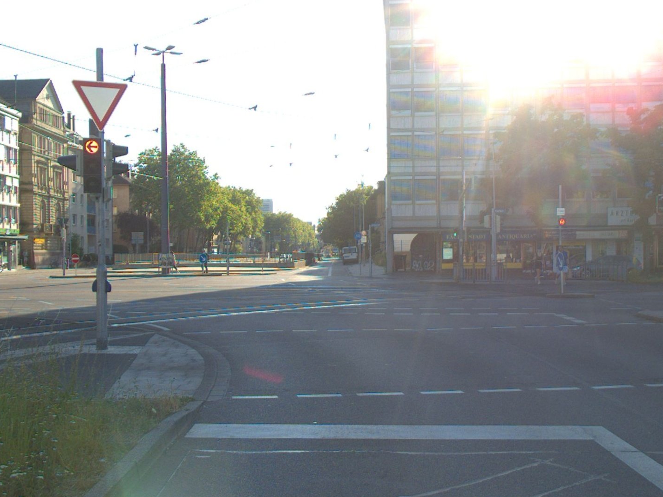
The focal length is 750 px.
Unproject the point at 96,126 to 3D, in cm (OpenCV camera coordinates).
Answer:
(-363, -179, 1170)

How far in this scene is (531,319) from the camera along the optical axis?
16.9 meters

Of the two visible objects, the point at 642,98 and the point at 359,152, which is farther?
the point at 642,98

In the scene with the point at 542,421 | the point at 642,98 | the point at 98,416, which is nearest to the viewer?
the point at 98,416

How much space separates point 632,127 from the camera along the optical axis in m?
47.1

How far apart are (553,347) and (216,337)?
590 centimetres

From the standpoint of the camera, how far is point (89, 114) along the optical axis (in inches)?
459

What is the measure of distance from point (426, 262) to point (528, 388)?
49976 mm

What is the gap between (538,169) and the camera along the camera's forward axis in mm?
50034

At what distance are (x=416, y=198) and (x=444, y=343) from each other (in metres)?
42.9

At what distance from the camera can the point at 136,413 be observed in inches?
256

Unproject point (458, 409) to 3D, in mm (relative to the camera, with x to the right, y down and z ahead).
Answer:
(1263, 1521, 7429)

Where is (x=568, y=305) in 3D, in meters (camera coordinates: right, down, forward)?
(6.54, 1.48, 20.60)

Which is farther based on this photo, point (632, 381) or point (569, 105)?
point (569, 105)

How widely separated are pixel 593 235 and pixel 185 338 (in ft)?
145

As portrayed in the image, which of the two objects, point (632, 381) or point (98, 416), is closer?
point (98, 416)

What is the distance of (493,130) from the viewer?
54566 millimetres

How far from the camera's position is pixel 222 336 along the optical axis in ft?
45.6

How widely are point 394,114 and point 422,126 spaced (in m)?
2.26

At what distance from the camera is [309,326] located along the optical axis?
50.8 feet

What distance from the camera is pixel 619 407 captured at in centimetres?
750

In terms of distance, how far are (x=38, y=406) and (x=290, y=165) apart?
96.2 ft

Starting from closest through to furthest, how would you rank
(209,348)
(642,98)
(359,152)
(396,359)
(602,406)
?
1. (602,406)
2. (396,359)
3. (209,348)
4. (359,152)
5. (642,98)
